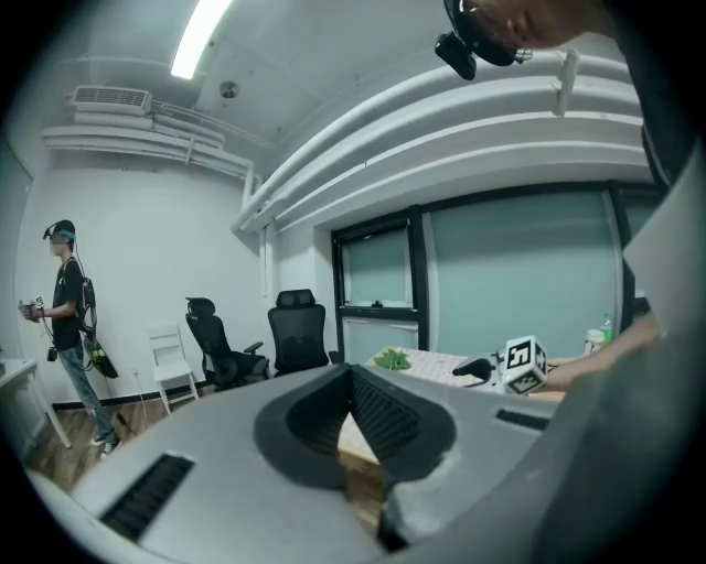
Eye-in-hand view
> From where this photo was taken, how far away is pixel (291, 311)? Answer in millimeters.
Roughly 1447 millimeters from the viewpoint.
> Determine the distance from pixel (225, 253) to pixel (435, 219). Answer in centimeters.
Straight line: 238.2 centimeters.
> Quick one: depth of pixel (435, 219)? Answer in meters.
Somewhere near 1.251 meters.
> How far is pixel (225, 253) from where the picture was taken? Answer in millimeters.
The depth is 1814 millimeters.
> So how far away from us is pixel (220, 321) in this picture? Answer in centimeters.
109.2 centimeters, roughly.
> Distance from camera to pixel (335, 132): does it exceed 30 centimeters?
Yes
